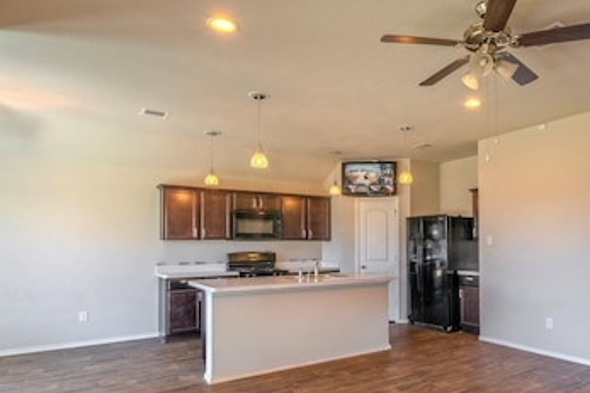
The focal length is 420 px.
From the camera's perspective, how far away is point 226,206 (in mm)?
6657

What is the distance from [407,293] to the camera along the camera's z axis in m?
6.65

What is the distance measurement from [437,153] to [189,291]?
166 inches

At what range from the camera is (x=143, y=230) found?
630 cm

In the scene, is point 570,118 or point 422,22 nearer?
point 422,22

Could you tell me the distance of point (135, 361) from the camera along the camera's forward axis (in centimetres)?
488

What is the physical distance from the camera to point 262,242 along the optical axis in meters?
7.11

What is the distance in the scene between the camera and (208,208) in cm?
654

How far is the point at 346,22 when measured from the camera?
2639 millimetres

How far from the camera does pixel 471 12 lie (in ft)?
7.96

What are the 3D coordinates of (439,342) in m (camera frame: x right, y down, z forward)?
(1.90, 1.90, 5.22)

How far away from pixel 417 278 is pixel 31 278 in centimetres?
526

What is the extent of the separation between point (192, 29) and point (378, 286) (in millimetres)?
3485

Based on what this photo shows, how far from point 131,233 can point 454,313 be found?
4769 millimetres

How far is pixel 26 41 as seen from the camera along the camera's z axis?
3.10 m

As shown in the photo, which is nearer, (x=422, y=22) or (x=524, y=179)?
(x=422, y=22)

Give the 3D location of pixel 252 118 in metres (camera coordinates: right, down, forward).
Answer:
(-0.43, -0.85, 4.75)

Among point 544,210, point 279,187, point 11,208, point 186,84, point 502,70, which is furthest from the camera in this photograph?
point 279,187

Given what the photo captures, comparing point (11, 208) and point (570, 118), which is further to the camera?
point (11, 208)

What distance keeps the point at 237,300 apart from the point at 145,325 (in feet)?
8.44

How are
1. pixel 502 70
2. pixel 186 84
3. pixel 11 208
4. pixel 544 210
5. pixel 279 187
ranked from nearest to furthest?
pixel 502 70, pixel 186 84, pixel 544 210, pixel 11 208, pixel 279 187

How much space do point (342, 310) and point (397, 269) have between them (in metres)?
2.31

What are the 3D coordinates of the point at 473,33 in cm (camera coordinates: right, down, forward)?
(101, -91, 231)
